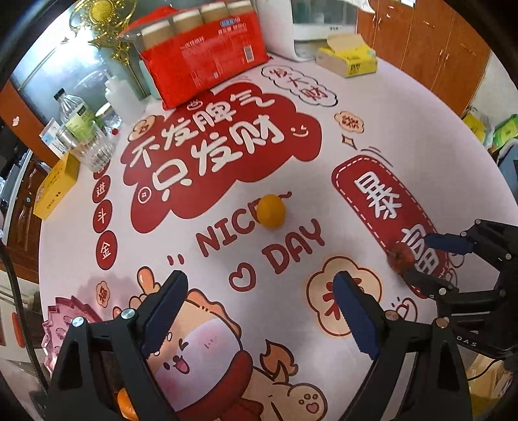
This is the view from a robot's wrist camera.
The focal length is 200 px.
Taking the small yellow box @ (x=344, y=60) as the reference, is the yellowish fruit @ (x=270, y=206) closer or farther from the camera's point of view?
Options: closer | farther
closer
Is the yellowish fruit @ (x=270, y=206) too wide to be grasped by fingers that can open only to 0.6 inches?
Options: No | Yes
Yes
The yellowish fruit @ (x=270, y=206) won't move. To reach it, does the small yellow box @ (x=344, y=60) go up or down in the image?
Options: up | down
down
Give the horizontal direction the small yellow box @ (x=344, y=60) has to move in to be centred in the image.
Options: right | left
left
